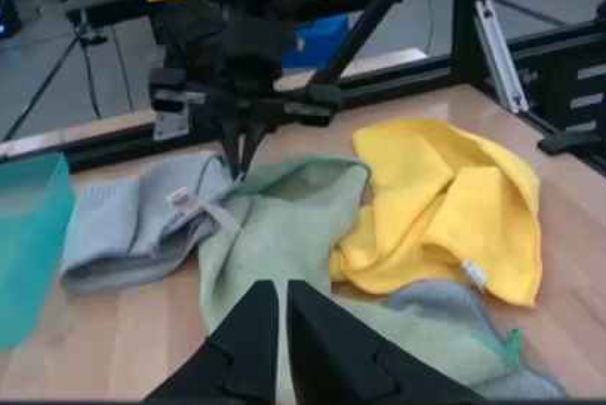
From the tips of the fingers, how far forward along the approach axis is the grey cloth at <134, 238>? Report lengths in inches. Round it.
14

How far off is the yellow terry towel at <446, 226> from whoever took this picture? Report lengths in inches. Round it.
15

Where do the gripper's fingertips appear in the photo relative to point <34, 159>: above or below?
Below.

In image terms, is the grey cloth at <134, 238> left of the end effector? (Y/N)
Y.

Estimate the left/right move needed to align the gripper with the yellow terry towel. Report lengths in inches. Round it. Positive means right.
+6

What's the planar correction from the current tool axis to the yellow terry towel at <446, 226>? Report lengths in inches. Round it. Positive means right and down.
(+6, +3)

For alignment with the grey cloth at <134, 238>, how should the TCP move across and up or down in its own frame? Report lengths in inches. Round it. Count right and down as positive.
(-5, +5)

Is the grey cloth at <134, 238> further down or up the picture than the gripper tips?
Up.

